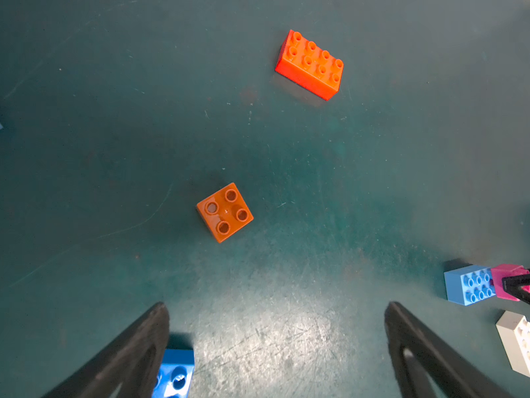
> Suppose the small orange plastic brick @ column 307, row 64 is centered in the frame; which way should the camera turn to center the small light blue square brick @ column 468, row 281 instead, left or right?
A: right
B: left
A
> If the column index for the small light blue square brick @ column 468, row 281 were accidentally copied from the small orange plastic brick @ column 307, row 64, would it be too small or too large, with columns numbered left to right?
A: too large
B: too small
B
